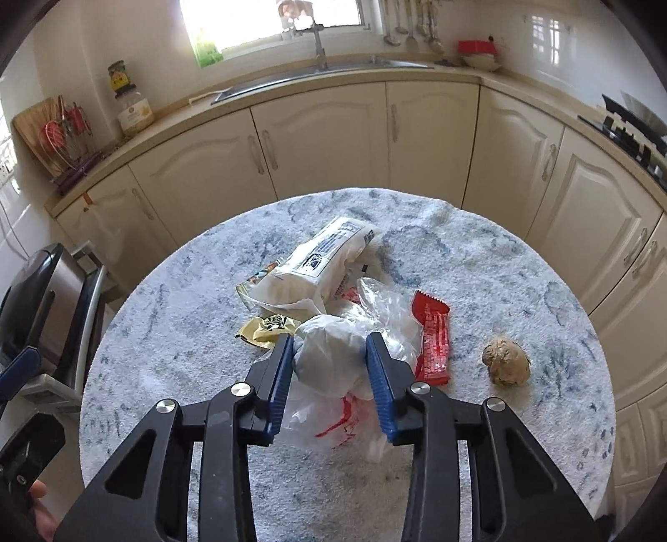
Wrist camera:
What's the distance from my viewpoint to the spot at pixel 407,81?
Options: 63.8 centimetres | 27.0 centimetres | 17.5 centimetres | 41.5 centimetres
63.8 centimetres
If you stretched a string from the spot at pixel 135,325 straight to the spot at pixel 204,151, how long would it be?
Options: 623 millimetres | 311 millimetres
623 millimetres
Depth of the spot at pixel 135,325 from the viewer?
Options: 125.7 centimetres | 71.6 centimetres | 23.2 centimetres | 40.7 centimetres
23.2 centimetres
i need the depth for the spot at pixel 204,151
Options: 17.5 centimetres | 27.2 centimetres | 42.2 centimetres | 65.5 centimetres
65.5 centimetres
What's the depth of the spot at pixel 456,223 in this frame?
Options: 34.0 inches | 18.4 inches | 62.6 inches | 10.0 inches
10.0 inches
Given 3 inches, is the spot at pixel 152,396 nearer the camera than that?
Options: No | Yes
No
